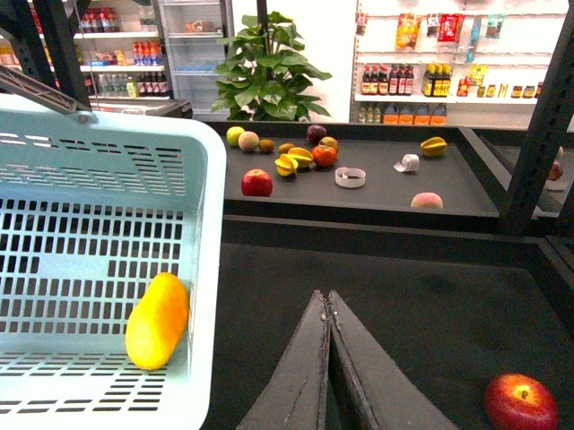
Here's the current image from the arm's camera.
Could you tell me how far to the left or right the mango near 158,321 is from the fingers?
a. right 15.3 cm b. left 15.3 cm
b.
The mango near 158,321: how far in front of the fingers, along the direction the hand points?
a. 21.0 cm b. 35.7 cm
a.
